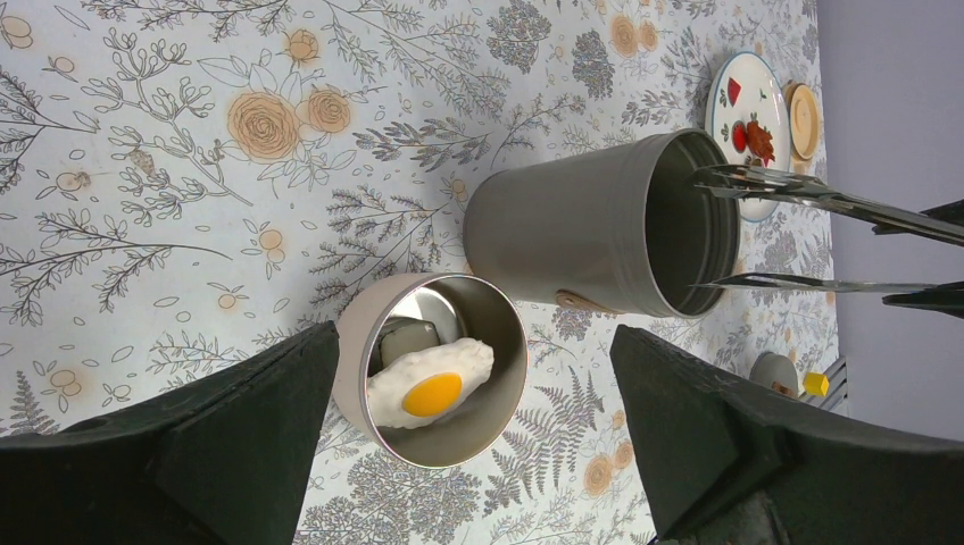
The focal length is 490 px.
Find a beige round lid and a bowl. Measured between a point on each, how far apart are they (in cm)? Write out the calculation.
Beige round lid: at (805, 112), depth ≈ 70.8 cm
Bowl: at (450, 300), depth ≈ 35.0 cm
Offset across the image ≈ 55.7 cm
Depth offset = 70.8 - 35.0 = 35.8 cm
Total distance = sqrt(offset across the image^2 + depth offset^2) = sqrt(55.7^2 + 35.8^2) = 66.2 cm
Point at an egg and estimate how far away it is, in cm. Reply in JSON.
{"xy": [430, 379], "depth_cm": 29.1}
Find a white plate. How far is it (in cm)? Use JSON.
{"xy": [761, 102], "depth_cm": 63.0}
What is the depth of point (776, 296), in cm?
69.6
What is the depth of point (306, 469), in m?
0.124
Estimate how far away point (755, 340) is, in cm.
65.9
